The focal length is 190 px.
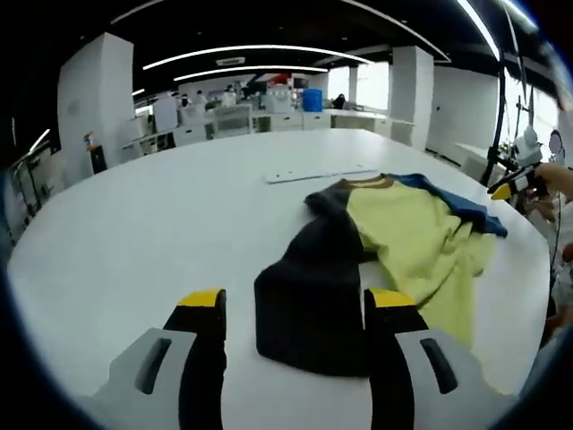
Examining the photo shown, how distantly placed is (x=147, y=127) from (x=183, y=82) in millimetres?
4394

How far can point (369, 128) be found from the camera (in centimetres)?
267.4

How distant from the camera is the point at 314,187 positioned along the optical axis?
37.1 centimetres

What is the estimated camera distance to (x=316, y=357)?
11.6cm

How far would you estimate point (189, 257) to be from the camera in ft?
0.716

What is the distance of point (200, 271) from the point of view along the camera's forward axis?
0.200 m

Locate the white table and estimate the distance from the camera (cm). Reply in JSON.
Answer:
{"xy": [161, 206], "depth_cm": 32.4}

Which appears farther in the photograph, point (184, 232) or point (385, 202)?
point (385, 202)

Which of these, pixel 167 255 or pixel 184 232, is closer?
pixel 167 255

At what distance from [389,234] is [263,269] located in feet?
0.579

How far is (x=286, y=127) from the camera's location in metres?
2.181

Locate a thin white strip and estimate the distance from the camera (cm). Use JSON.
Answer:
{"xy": [322, 173], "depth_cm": 42.6}

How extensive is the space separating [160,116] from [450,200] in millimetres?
2514

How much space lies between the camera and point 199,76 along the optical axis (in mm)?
4320

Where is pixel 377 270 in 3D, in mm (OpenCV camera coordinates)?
(95, 68, 197)

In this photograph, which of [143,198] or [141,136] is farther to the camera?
[141,136]

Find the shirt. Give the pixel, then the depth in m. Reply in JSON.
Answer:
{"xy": [403, 233], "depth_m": 0.245}

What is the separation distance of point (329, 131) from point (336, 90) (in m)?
5.798

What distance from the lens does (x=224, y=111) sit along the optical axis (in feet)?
6.028

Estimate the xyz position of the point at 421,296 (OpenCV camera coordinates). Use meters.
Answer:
(0.130, 0.087, 0.150)
